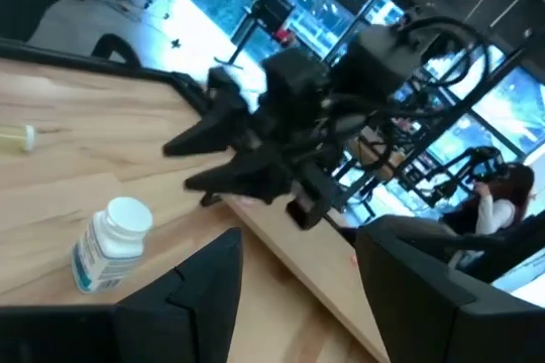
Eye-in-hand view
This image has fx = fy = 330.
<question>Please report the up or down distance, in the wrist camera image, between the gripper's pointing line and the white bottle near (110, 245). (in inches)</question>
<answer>3.2 down</answer>
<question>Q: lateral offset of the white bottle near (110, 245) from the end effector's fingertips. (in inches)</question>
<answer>5.5 to the left</answer>
